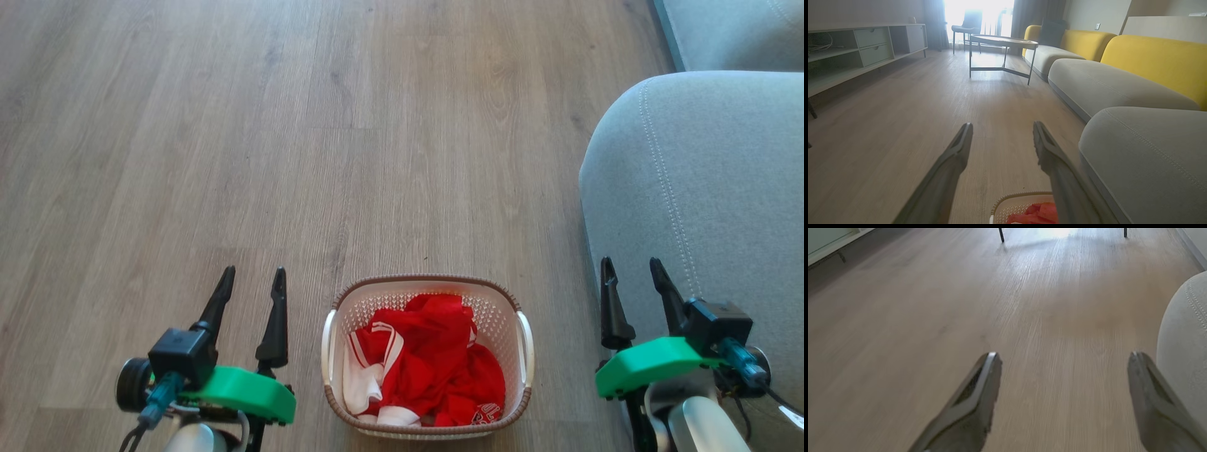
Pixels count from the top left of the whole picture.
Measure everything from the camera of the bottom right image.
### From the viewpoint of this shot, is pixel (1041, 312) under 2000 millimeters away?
yes

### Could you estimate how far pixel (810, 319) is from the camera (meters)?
1.473 meters.

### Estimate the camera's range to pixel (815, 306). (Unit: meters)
About 1.586 meters.

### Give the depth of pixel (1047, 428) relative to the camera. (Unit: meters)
About 0.701 meters from the camera.

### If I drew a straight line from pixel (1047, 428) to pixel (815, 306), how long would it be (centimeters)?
Close to 134.5 centimeters.

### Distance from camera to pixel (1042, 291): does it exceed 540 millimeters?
yes

